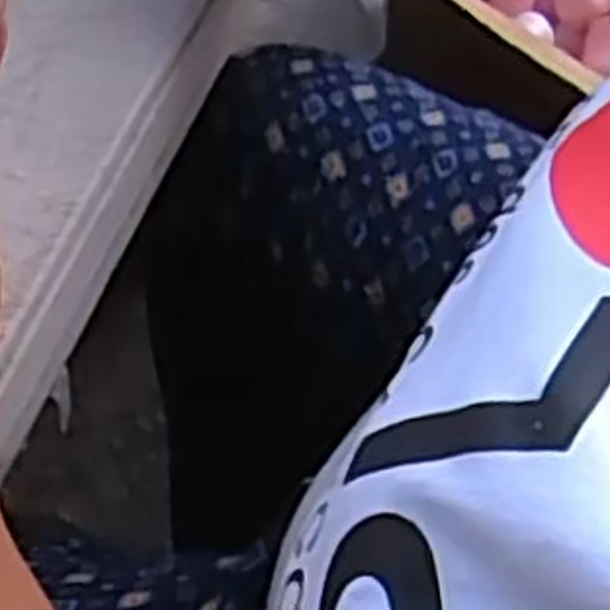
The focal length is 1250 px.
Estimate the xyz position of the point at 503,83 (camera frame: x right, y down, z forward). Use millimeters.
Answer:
(135, -151, 849)

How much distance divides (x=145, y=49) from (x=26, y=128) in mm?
54

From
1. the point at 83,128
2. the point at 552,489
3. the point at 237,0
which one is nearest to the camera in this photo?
the point at 552,489

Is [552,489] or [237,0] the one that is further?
[237,0]

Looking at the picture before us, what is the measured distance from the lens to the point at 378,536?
255 mm

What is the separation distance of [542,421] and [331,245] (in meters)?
0.342

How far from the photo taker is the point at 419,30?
2.707 feet

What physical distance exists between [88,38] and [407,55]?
0.417 meters

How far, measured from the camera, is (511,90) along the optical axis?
85.0 cm

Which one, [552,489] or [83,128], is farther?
[83,128]

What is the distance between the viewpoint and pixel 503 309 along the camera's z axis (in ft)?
0.907

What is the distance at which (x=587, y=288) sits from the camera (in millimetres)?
267

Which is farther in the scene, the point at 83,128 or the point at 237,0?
the point at 237,0

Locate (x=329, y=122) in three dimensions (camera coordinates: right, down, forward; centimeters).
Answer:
(1.2, -8.8, 60.1)

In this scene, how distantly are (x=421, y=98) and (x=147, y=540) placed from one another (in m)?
0.655

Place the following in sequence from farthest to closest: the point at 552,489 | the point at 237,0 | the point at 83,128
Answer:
the point at 237,0, the point at 83,128, the point at 552,489

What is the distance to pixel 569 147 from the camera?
0.317 meters

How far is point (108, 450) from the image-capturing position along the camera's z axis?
3.831 ft

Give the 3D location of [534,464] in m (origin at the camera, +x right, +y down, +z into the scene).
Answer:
(0.042, 0.029, 0.227)

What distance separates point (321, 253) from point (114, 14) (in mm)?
165

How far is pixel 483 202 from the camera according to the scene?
558 mm

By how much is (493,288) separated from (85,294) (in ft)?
0.617

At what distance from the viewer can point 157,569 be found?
550mm
